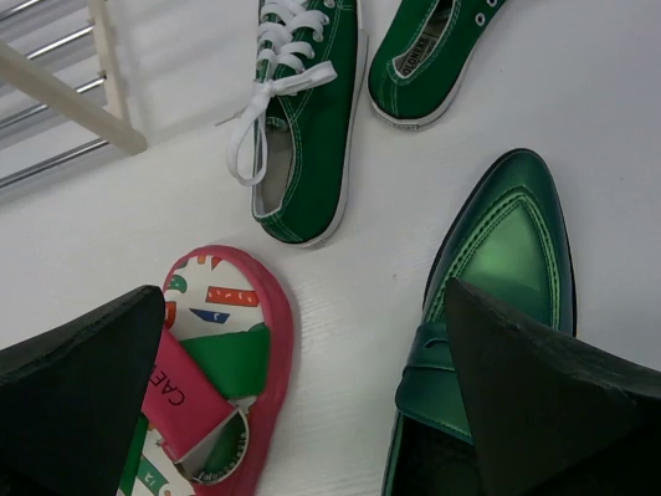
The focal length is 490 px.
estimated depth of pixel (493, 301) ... 12.6 centimeters
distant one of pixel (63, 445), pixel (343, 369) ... Pixel (343, 369)
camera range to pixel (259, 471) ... 36.1 centimeters
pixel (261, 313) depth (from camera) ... 35.2 centimeters
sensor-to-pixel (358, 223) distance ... 38.3 centimeters
